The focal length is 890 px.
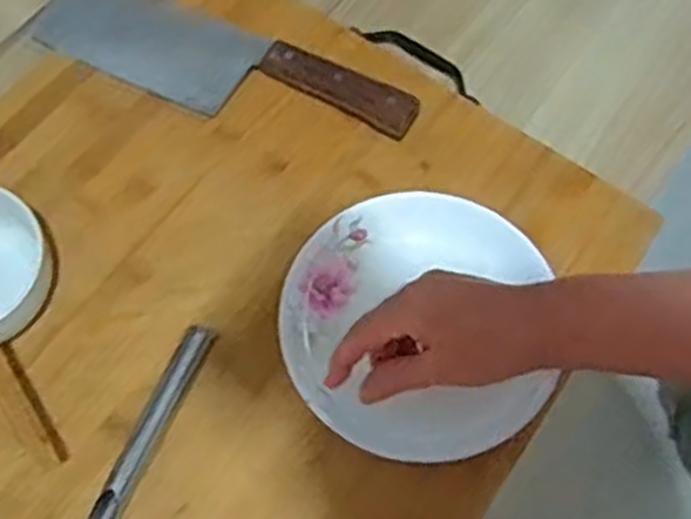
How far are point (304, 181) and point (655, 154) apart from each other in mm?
653

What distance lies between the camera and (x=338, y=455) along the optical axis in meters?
0.545

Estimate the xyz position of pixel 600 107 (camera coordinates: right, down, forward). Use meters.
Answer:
(0.320, -0.191, 1.101)

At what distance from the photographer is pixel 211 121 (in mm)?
639

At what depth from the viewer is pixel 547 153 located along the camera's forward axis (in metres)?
0.630

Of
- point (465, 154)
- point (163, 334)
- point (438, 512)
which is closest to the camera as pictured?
point (438, 512)

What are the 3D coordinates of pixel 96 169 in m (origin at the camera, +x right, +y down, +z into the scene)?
(-0.173, -0.063, 0.628)

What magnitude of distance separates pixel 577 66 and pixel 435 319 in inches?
28.37

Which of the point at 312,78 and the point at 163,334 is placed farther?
the point at 312,78

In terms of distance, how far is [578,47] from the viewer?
1.060m

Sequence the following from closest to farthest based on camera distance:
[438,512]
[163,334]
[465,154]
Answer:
[438,512] < [163,334] < [465,154]

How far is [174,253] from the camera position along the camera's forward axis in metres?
0.593

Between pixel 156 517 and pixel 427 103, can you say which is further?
pixel 427 103

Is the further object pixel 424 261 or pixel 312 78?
pixel 312 78

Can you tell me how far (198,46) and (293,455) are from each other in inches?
12.50

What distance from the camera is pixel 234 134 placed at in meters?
0.635

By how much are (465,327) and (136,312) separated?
9.30 inches

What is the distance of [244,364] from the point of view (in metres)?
0.574

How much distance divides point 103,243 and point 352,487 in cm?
22.8

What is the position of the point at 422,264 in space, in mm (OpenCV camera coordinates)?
(51, 3, 579)

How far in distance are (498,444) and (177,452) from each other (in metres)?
0.192

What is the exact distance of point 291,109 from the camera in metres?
0.641

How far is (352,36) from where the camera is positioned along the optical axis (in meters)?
0.684
